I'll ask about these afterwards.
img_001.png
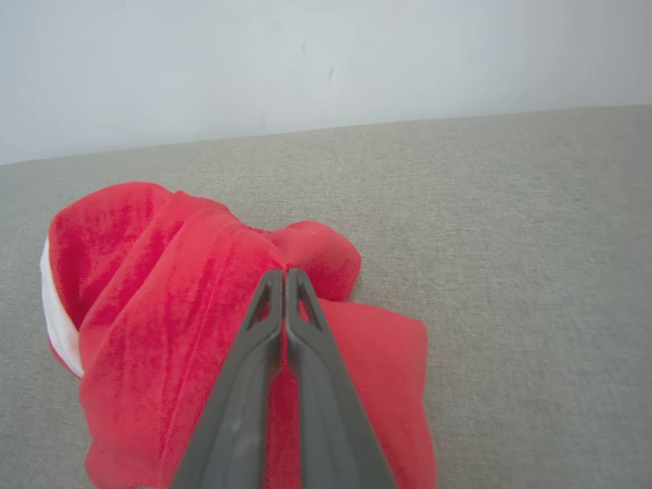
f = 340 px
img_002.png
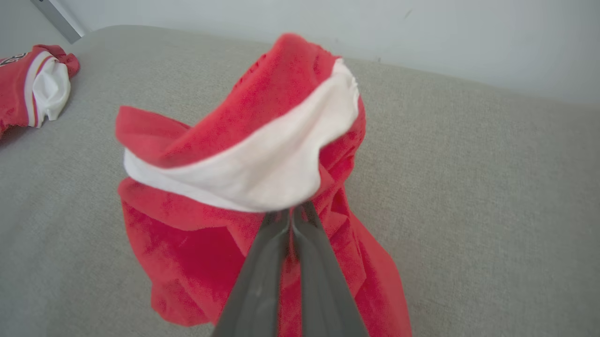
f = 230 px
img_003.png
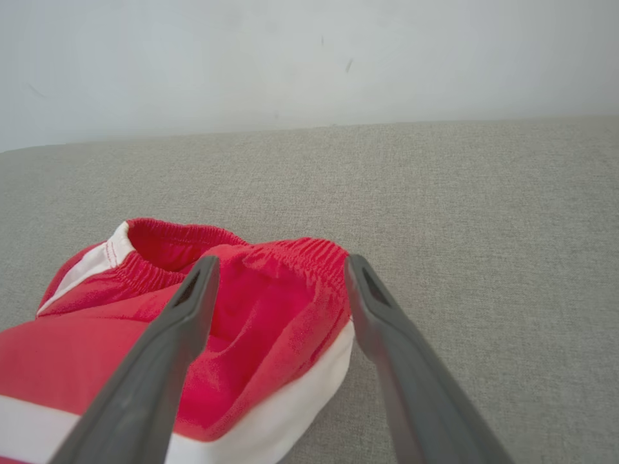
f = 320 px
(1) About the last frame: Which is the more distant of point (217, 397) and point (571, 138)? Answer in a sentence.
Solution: I think point (571, 138).
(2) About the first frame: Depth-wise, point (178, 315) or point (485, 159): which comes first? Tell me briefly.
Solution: Point (178, 315), it seems.
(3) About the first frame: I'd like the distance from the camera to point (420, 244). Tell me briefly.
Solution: Somewhere near 22.4 centimetres.
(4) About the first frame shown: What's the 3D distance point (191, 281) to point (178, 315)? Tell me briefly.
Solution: Roughly 1.3 centimetres.
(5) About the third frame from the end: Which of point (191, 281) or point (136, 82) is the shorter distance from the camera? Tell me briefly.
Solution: Point (191, 281), by the look of it.
